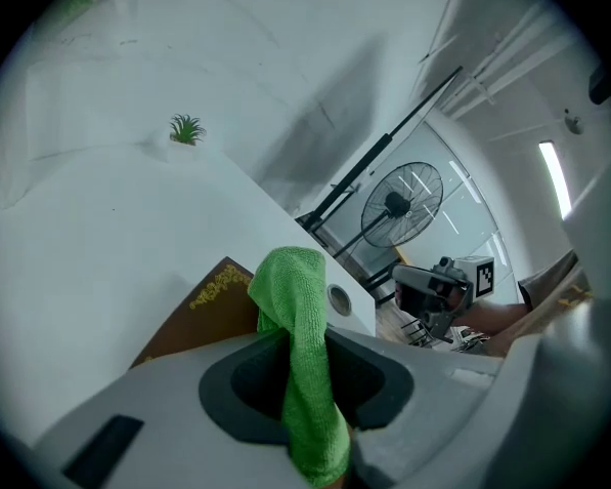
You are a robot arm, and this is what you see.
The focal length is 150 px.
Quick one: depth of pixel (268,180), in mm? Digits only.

752

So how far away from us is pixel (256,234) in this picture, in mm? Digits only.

255

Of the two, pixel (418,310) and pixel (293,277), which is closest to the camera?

pixel (293,277)

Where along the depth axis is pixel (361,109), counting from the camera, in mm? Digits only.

792

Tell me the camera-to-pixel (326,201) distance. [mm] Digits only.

683

